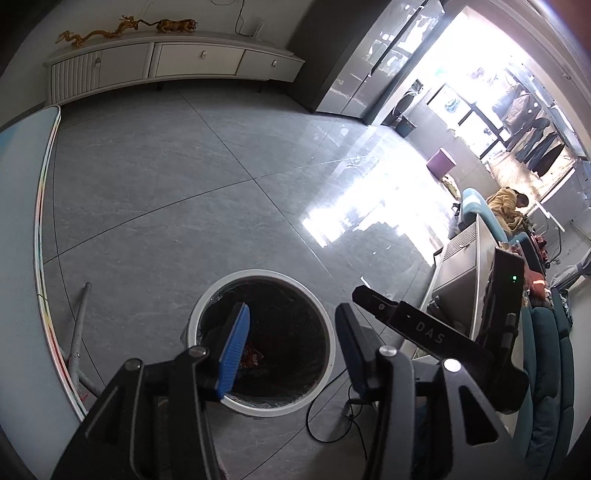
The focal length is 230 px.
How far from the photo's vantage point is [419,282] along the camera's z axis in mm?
1077

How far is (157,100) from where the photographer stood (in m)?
0.934

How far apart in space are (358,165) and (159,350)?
1.519 meters

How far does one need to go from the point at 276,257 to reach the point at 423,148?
3.578 m

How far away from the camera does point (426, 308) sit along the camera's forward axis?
2.479 ft

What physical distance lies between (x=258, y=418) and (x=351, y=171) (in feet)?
4.498

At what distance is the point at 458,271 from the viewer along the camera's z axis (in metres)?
0.758

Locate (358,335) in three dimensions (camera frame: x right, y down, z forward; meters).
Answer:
(0.028, 0.036, 0.088)

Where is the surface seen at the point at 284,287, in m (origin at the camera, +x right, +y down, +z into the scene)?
(-0.014, 0.070, 0.412)

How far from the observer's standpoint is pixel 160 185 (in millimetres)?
692

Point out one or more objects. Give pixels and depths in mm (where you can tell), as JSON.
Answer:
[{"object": "round white trash bin", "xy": [328, 354], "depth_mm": 366}, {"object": "white TV cabinet", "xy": [166, 62]}, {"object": "sofa", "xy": [546, 350]}]

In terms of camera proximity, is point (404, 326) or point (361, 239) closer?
point (404, 326)

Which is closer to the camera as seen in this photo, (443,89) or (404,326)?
(404,326)

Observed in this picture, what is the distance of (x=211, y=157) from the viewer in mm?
876

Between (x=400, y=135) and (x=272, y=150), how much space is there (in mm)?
2784

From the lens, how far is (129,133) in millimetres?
738

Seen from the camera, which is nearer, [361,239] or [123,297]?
[123,297]

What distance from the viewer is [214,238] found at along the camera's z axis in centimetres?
69.2
